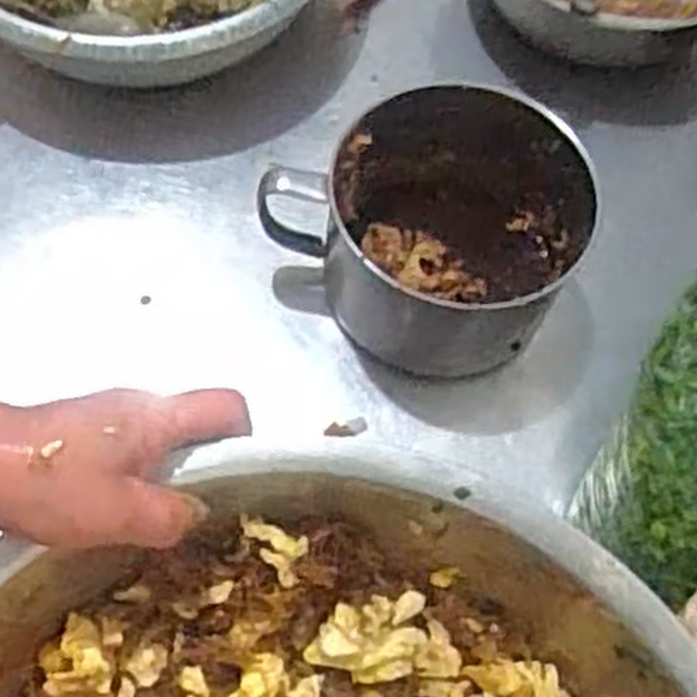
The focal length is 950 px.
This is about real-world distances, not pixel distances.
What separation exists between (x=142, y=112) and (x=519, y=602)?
426 millimetres

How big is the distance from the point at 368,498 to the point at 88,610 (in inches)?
5.53

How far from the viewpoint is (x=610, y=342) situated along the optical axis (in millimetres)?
745

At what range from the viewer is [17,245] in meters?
0.591

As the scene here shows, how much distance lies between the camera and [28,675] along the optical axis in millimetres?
431

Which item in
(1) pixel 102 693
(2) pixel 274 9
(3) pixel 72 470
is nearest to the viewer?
(3) pixel 72 470

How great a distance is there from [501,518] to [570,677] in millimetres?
97

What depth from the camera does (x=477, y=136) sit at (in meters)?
0.558

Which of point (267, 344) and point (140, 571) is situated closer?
point (140, 571)

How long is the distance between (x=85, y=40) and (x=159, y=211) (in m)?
0.112

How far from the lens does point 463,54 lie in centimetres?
67.1

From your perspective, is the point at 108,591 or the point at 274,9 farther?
the point at 274,9

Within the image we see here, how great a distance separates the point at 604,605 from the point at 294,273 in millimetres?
284

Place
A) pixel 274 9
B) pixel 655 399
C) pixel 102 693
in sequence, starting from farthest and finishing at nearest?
pixel 274 9 > pixel 655 399 > pixel 102 693

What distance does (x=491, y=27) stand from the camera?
667 mm

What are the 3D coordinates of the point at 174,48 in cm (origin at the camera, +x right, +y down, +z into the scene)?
(-10.4, -17.8, 55.8)

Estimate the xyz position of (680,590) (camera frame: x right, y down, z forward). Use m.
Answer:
(0.149, 0.109, 0.435)

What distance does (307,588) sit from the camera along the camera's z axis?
1.471ft

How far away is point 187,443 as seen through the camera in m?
0.404

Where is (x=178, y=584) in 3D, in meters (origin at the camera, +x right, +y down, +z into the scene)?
(-0.078, 0.108, 0.431)

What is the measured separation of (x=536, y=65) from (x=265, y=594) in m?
0.410

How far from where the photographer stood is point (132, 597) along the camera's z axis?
439 millimetres

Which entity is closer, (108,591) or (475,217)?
(108,591)
